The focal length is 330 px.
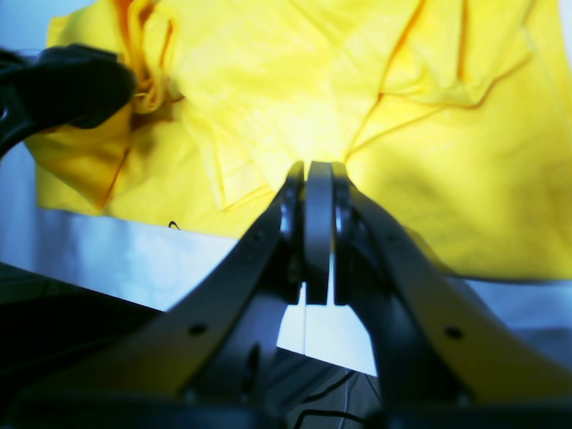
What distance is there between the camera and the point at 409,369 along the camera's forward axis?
0.063 meters

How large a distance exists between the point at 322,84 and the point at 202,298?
16.9cm

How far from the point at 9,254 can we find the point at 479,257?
62.1cm

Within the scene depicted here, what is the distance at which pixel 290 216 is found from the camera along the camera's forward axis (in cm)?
9.2

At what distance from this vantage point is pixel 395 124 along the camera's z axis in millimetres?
177

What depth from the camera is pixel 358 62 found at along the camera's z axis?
18.0 cm

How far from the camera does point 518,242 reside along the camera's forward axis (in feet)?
0.464

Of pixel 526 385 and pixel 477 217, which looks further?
pixel 477 217

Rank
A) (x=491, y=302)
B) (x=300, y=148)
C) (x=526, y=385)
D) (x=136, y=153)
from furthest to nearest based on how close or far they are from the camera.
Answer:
(x=136, y=153) → (x=300, y=148) → (x=491, y=302) → (x=526, y=385)

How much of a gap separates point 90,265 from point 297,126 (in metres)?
0.299

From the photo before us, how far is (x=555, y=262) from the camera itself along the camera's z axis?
0.133m

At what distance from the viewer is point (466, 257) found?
155mm

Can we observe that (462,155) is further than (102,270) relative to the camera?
No

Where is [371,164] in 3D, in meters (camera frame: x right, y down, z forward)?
(0.050, -0.029, 0.186)

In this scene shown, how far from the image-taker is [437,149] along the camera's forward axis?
0.540 feet

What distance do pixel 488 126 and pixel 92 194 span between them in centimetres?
32.9

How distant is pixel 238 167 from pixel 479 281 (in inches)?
6.91

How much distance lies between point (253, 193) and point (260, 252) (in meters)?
0.162

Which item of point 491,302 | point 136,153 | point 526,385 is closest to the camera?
point 526,385

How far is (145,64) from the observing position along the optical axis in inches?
11.33

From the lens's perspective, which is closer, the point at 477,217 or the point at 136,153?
the point at 477,217

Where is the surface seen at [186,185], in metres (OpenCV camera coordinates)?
(-0.081, -0.024, 0.282)

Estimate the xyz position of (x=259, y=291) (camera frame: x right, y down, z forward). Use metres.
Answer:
(-0.005, 0.017, 0.072)
